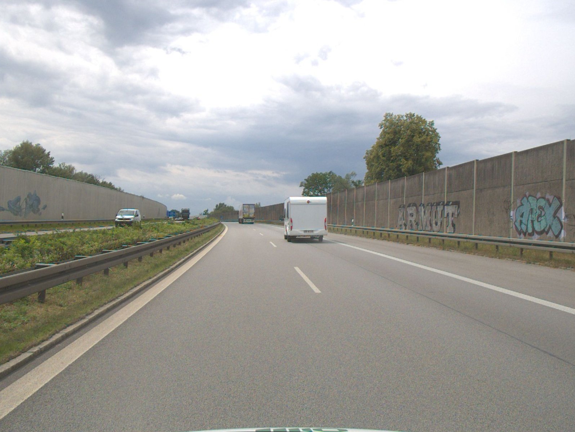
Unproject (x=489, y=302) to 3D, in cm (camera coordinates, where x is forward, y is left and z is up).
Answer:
(1058, -364, -148)

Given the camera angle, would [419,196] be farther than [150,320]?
Yes

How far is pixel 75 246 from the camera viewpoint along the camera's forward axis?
11.4m

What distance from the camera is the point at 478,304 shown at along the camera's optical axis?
10.2m

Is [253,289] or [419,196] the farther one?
[419,196]

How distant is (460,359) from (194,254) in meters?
18.1

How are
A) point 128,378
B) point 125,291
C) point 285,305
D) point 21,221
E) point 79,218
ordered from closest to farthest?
point 128,378, point 285,305, point 125,291, point 21,221, point 79,218

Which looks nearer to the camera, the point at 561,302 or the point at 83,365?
the point at 83,365

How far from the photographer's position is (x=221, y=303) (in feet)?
33.9

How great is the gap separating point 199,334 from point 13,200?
42.1m

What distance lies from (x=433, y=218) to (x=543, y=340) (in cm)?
2942

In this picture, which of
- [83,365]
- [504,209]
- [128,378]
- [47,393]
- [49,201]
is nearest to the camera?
[47,393]

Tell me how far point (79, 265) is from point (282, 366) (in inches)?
188

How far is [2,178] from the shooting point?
140 feet

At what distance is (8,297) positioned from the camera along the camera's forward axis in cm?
661

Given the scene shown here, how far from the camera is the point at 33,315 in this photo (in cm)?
779

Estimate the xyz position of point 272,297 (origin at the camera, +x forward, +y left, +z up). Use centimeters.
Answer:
(1116, 28, -149)

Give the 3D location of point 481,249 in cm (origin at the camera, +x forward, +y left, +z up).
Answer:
(2436, -805, -132)

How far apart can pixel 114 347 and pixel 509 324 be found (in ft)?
17.8

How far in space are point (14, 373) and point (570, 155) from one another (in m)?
21.2

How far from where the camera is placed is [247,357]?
6271mm

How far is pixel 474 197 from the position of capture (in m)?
30.2

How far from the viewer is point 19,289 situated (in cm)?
702
